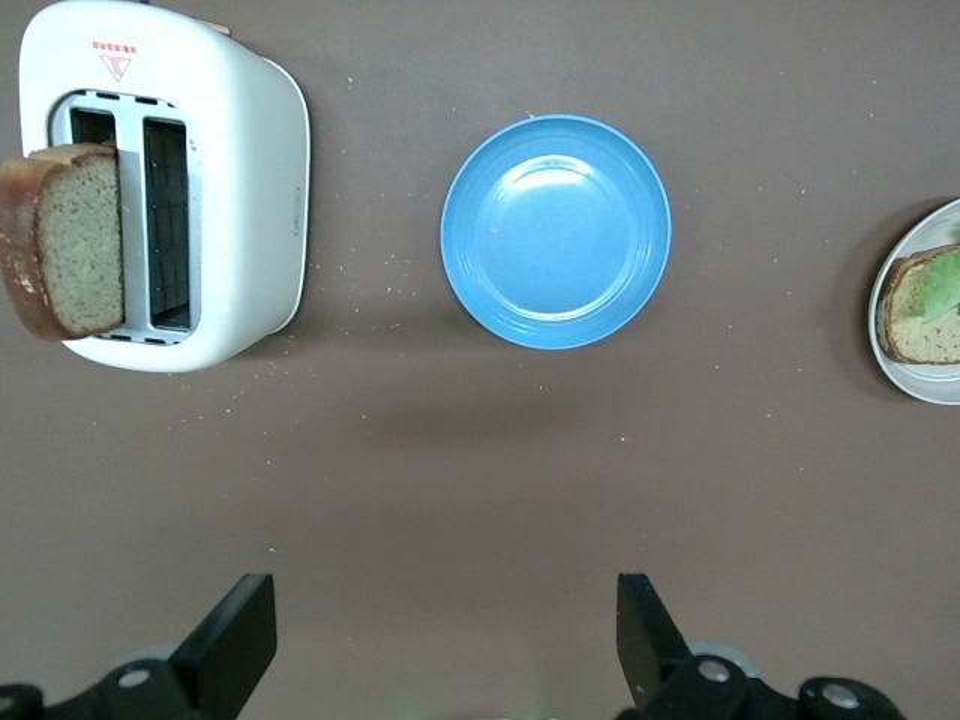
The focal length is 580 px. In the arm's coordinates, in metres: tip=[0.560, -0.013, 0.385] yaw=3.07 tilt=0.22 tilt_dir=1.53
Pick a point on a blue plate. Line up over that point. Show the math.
Blue plate: at (555, 225)
Where the gripper would land: (469, 310)
Offset right in the image ≈ 0.078 m
Offset up in the image ≈ 0.070 m
Image right, in the arm's axes = (cos(yaw), sin(yaw)) = (cos(3.07), sin(3.07)) = (-0.997, 0.072)
Image up, in the arm's axes = (-sin(yaw), cos(yaw)) = (-0.072, -0.997)
Move = offset right * image right + offset up * image up = 0.078 * (-0.997, 0.072) + 0.070 * (-0.072, -0.997) = (-0.083, -0.064) m
Target = tip + move = (0.560, -0.013) + (-0.083, -0.064) = (0.477, -0.077) m
Distance to move = sqrt((-0.083)^2 + (-0.064)^2) = 0.105 m
Lined up before moving (within 0.02 m)? 0.105 >= 0.02, so no
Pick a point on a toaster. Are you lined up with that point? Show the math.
Toaster: at (204, 119)
Where the gripper would land: (469, 310)
Offset right in the image ≈ -0.150 m
Offset up in the image ≈ 0.149 m
Image right, in the arm's axes = (cos(yaw), sin(yaw)) = (cos(3.07), sin(3.07)) = (-0.997, 0.072)
Image up, in the arm's axes = (-sin(yaw), cos(yaw)) = (-0.072, -0.997)
Move = offset right * image right + offset up * image up = -0.150 * (-0.997, 0.072) + 0.149 * (-0.072, -0.997) = (0.139, -0.159) m
Target = tip + move = (0.560, -0.013) + (0.139, -0.159) = (0.699, -0.172) m
Distance to move = sqrt(0.139^2 + (-0.159)^2) = 0.211 m
Lined up (within 0.02 m)? 0.211 >= 0.02, so no
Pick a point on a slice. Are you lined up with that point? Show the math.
Slice: at (62, 255)
Where the gripper would land: (469, 310)
Offset right in the image ≈ -0.213 m
Offset up in the image ≈ 0.077 m
Image right, in the arm's axes = (cos(yaw), sin(yaw)) = (cos(3.07), sin(3.07)) = (-0.997, 0.072)
Image up, in the arm's axes = (-sin(yaw), cos(yaw)) = (-0.072, -0.997)
Move = offset right * image right + offset up * image up = -0.213 * (-0.997, 0.072) + 0.077 * (-0.072, -0.997) = (0.207, -0.092) m
Target = tip + move = (0.560, -0.013) + (0.207, -0.092) = (0.767, -0.105) m
Distance to move = sqrt(0.207^2 + (-0.092)^2) = 0.227 m
Lined up (within 0.02 m)? 0.227 >= 0.02, so no
